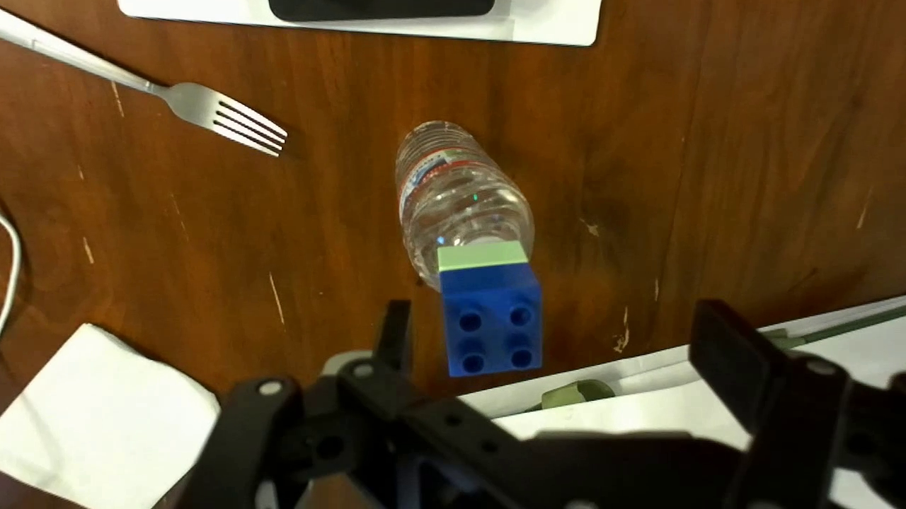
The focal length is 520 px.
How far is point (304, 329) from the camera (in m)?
0.423
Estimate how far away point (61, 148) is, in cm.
34.2
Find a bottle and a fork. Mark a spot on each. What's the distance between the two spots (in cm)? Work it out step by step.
Bottle: pixel (463, 206), depth ≈ 22.3 cm
Fork: pixel (199, 104), depth ≈ 34.1 cm
Gap across the image ≈ 18.8 cm
Depth gap = 34.1 - 22.3 = 11.8 cm
Total distance = √(gap across the image² + depth gap²) = √(18.8² + 11.8²) = 22.2 cm
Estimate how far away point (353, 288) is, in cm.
41.5
